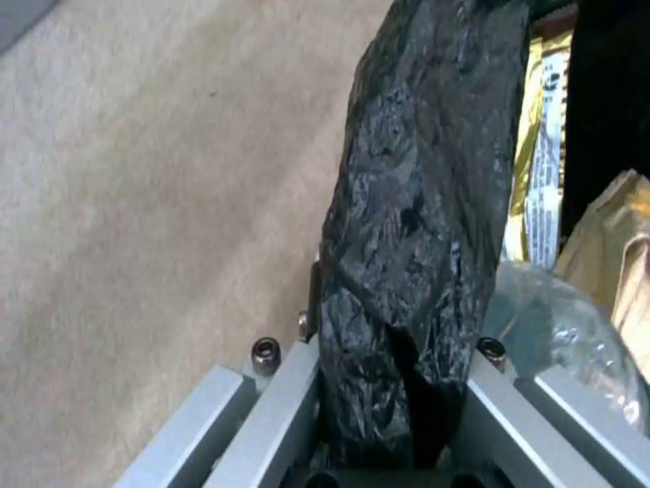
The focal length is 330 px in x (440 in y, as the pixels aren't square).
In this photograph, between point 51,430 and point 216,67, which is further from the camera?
point 216,67

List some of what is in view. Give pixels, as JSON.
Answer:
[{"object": "clear green-labelled bottle", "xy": [562, 325]}, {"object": "yellow-silver wrapper", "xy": [542, 170]}]

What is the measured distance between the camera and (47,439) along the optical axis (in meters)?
0.328

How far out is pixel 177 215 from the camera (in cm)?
38.8

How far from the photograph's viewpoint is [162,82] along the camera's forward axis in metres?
0.412

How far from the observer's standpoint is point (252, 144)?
0.420 m

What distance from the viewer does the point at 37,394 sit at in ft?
1.092

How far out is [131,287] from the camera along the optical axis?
14.40 inches

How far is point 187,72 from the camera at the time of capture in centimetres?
42.0

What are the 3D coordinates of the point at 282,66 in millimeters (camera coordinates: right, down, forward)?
(-59, -184, 447)

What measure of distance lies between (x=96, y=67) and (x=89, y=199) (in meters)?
0.127

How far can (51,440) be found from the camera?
1.079 feet

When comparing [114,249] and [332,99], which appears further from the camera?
[332,99]

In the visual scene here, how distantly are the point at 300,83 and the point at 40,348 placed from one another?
37.3 centimetres

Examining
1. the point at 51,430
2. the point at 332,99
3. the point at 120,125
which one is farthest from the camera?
the point at 332,99

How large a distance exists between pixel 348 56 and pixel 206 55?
0.192 m

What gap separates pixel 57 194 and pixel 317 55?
34.1 cm

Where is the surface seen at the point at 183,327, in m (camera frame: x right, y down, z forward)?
(-0.159, 0.067, 0.369)
